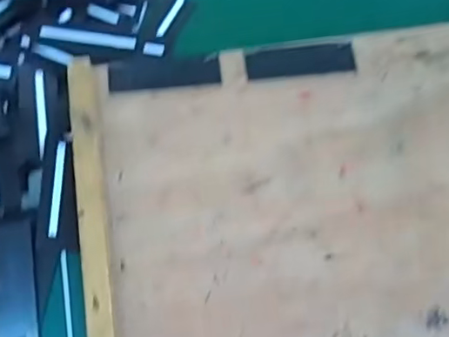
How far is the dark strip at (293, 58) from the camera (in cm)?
45.9
